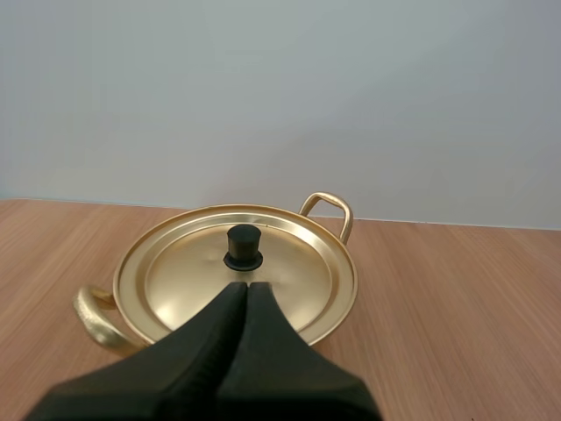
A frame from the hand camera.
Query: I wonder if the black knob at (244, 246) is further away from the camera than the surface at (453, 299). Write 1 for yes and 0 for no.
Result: 0
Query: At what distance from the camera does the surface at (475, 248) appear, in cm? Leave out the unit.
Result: 41.3
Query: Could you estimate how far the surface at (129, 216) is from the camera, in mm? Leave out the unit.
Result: 412
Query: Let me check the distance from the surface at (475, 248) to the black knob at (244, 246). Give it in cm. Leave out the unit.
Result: 31.9
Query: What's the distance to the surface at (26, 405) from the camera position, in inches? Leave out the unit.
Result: 8.4
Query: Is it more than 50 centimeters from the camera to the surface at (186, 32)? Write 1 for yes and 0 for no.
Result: 0
